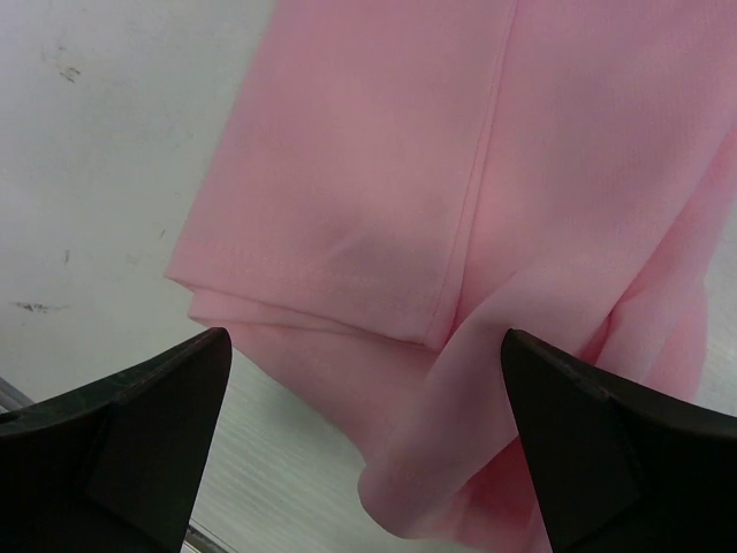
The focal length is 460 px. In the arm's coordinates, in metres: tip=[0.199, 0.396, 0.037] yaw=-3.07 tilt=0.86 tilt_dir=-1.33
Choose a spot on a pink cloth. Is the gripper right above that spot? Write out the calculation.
Pink cloth: at (443, 173)
Spot straight below the gripper: (372, 320)
Gap right in the image ≈ 0.027 m
Gap up in the image ≈ 0.057 m
Image right, in the arm's axes = (cos(yaw), sin(yaw)) = (cos(-3.07), sin(-3.07)) = (-0.997, -0.072)
Image up, in the arm's axes = (-sin(yaw), cos(yaw)) = (0.072, -0.997)
Move = gap right × image right + gap up × image up = 0.027 × (-0.997, -0.072) + 0.057 × (0.072, -0.997) = (-0.023, -0.059) m
New position = tip + move = (0.199, 0.396) + (-0.023, -0.059) = (0.176, 0.337) m
Length of the move = √((-0.023)² + (-0.059)²) = 0.063 m
Lined up (within 0.02 m)? 0.063 ≥ 0.02, so no
